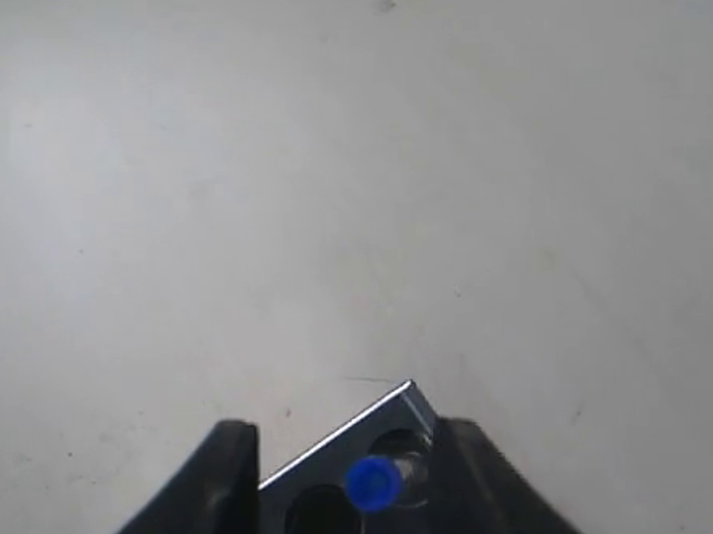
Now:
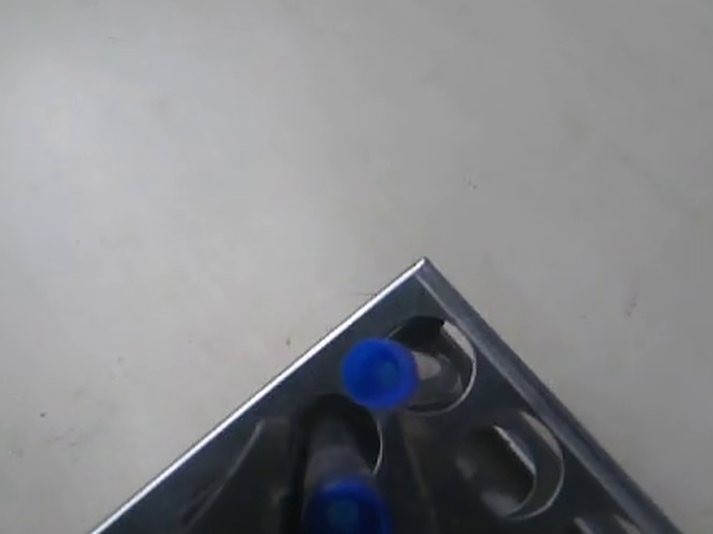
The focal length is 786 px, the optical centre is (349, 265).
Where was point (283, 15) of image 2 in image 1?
[310, 127]
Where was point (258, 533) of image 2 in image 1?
on the gripper
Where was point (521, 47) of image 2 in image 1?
[508, 181]
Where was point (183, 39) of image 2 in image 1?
[222, 138]
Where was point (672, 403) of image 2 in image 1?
[601, 502]
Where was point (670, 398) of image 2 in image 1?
[600, 498]
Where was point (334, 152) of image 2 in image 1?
[342, 253]
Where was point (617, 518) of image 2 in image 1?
out of view
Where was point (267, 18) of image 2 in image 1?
[296, 128]
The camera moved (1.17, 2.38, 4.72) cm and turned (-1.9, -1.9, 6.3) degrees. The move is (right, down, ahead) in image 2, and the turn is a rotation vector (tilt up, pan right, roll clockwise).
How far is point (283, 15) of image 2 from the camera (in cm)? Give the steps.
In image 1: (310, 127)
Lens distortion: small
Without the rotation = (310, 127) rotated by (1.9, 1.9, -6.3) degrees = (319, 104)
Shift in y = 104 - 15 = 89 px
Pixels from centre = 104 - 265 = -161 px
Depth = (focal length * move down - pixels from centre * move ahead) / shift = (786 * 2.38 - (-161) * 4.72) / 89 = (1870.68 - (-759.92)) / 89 = 2630.6 / 89 = 29.6 cm
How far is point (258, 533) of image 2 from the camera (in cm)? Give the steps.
In image 1: it moves with the camera, so can't triangulate
Estimated depth: about 8.3 cm
